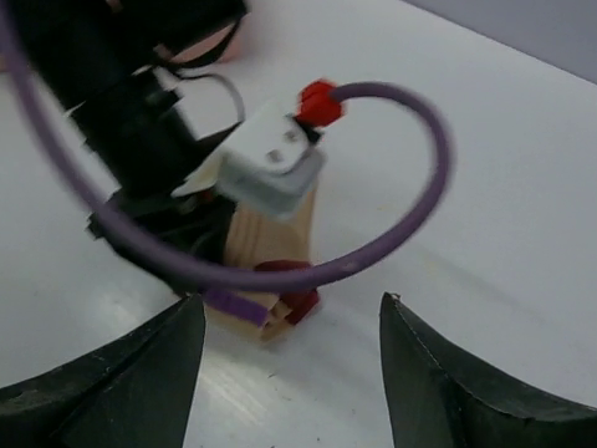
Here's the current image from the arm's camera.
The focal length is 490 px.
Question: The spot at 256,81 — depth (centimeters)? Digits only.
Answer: 53

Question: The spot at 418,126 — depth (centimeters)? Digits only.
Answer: 50

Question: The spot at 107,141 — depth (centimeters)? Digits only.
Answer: 28

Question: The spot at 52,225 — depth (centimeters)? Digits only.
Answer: 42

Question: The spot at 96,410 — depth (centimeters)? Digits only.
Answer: 7

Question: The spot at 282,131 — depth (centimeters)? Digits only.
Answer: 25

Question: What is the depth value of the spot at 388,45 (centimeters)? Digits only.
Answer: 57

